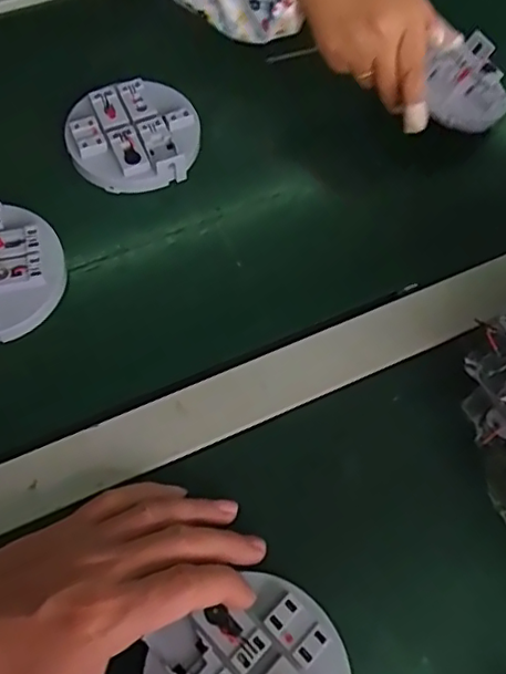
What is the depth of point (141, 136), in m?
0.48
